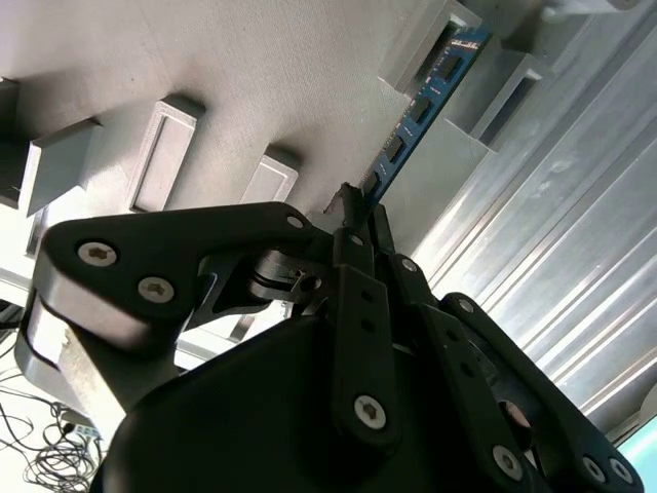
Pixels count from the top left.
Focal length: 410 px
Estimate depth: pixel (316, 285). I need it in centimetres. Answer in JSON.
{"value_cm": 11}

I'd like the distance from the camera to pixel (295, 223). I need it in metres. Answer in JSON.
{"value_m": 0.12}

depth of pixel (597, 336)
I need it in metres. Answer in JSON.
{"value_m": 0.25}

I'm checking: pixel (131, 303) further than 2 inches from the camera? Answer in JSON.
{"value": true}

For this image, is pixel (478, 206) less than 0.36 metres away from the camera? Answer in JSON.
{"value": true}

